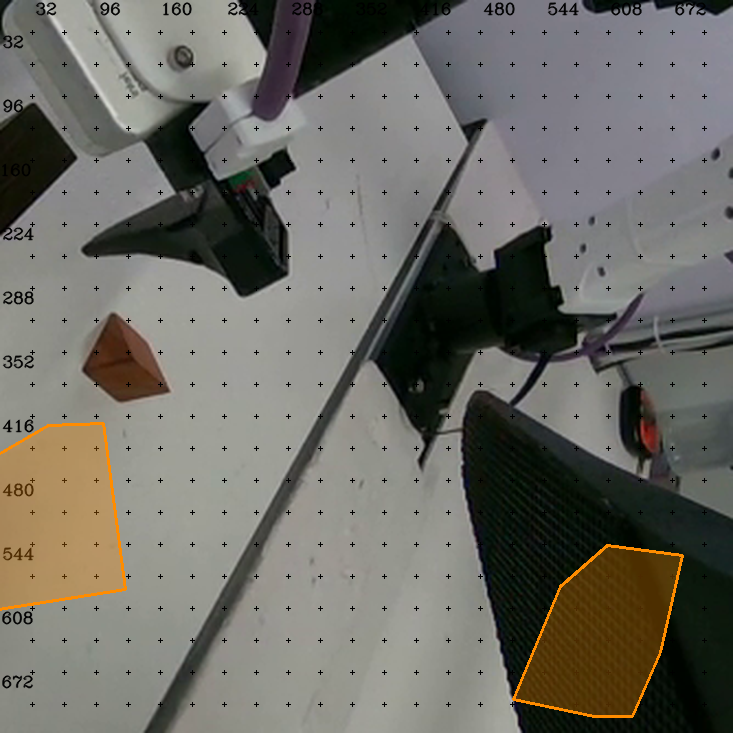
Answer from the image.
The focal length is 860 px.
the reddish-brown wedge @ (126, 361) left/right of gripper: left
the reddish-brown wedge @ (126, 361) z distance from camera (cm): 43.1
